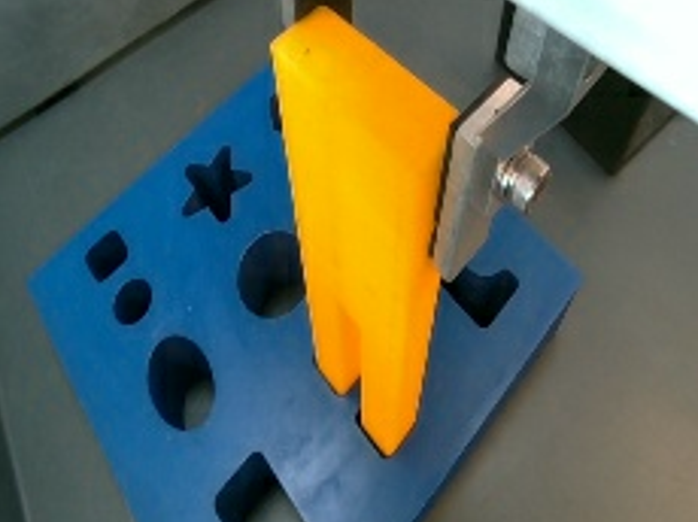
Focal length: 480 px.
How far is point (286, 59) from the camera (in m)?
0.13
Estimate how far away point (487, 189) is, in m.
0.11
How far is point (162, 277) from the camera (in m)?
0.28
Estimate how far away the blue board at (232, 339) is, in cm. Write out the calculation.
Physical span ≈ 23.8 cm
Endpoints: (84, 230), (439, 491)
Span in pixels = √((439 − 84)² + (491 − 230)²) = 441 px
Distance from the camera = focal length × physical span / span in pixels = 480 × 23.8 / 441 = 25.9 cm
